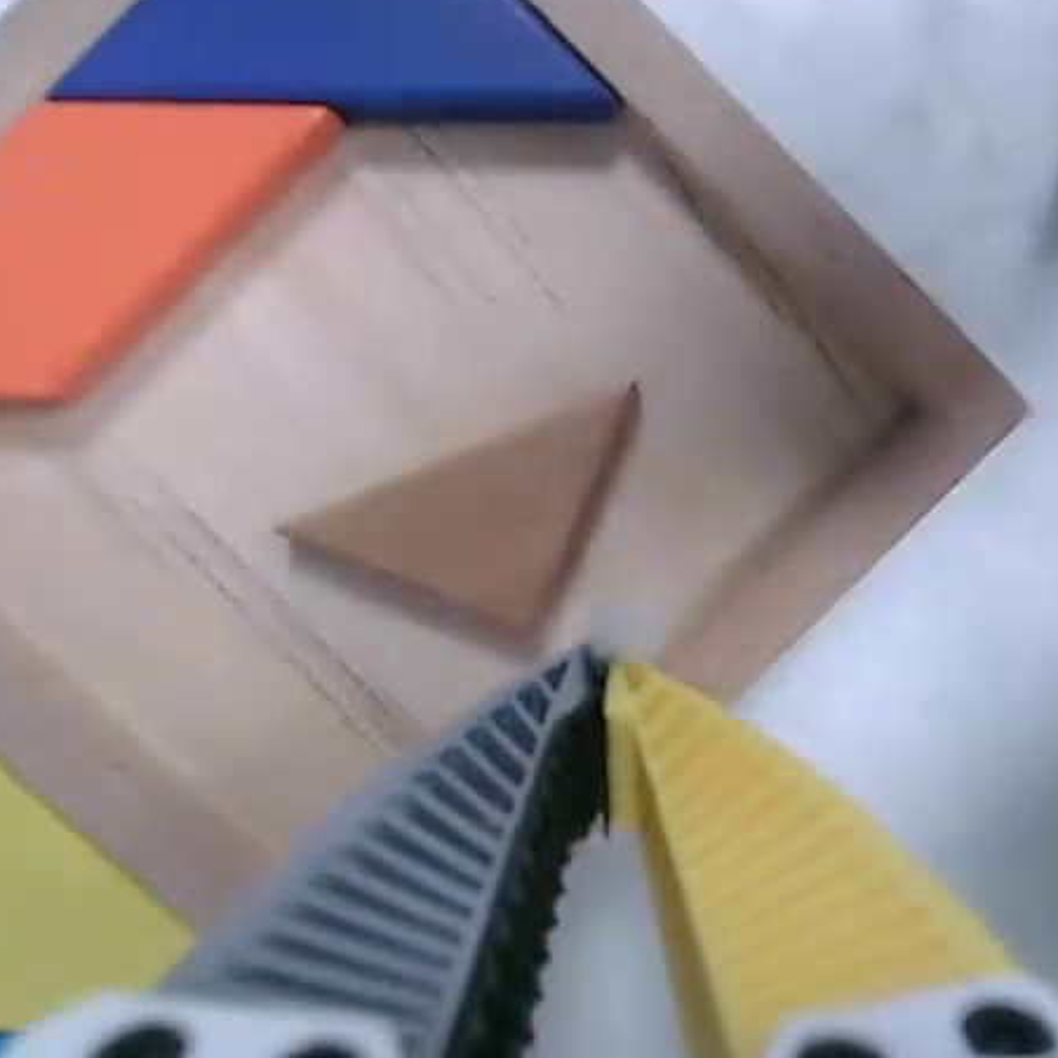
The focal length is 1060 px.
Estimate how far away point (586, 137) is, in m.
0.14
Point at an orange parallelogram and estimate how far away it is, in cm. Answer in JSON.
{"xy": [90, 238], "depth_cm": 13.0}
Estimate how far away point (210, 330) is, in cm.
13.8
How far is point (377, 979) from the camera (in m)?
0.08
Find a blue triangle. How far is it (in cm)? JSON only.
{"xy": [339, 27], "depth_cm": 13.0}
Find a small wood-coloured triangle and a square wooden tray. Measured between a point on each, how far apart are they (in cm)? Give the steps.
Small wood-coloured triangle: pixel (480, 520), depth: about 14.1 cm
Square wooden tray: pixel (854, 330), depth: about 13.5 cm
Difference across the image: about 5.4 cm
Depth difference = 14.1 - 13.5 = 0.6 cm
Total distance = sqrt(difference across the image^2 + depth difference^2) = sqrt(5.4^2 + 0.6^2) = 5.4 cm
